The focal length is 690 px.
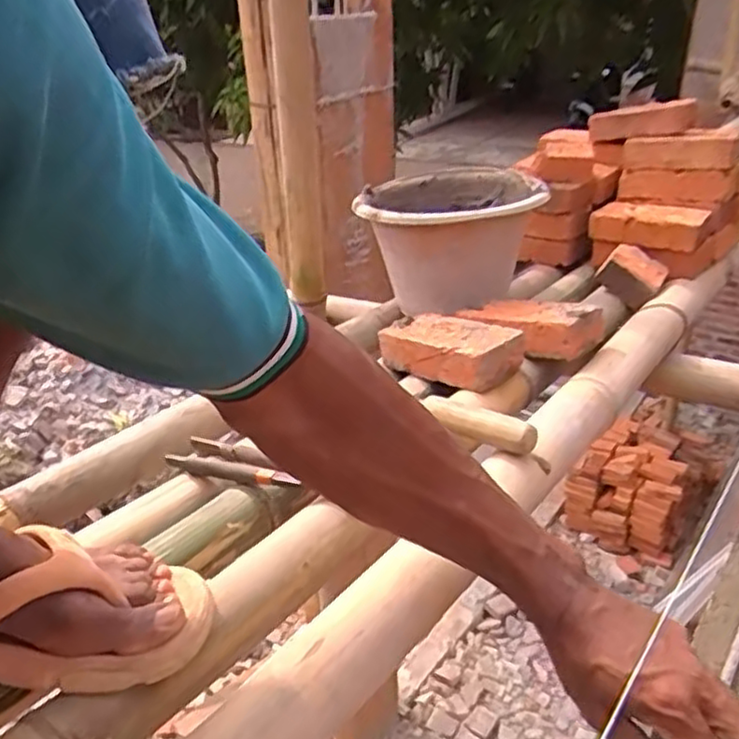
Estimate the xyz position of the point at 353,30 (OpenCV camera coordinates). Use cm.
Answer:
(-3.3, -69.8, 144.8)

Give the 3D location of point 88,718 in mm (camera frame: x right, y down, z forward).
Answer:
(-169, 211, 404)

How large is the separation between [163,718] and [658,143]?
101.4 centimetres

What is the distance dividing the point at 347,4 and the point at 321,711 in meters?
1.474

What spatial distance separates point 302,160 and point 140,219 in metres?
0.846

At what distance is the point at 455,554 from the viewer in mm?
429

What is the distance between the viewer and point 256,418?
1.226 feet

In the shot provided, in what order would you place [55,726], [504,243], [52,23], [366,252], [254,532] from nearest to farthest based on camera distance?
[52,23] < [55,726] < [254,532] < [504,243] < [366,252]

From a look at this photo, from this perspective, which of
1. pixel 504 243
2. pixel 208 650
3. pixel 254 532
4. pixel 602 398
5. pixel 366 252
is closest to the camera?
pixel 208 650

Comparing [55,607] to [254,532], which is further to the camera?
[254,532]

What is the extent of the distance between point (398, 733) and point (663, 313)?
6.994 feet

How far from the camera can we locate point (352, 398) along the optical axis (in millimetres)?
379

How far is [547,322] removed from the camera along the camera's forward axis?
0.768m

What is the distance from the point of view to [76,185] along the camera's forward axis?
0.242 m

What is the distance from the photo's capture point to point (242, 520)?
1.942 feet

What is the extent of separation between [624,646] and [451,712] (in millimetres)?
2430

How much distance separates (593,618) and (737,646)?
17.8 centimetres

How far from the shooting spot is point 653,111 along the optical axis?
41.19 inches

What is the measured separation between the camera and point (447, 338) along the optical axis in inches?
30.16

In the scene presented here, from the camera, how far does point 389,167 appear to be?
1.669m

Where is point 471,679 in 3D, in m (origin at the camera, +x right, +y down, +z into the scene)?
(0.397, 1.211, 2.640)

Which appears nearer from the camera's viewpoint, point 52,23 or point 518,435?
point 52,23

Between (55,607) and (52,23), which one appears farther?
(55,607)
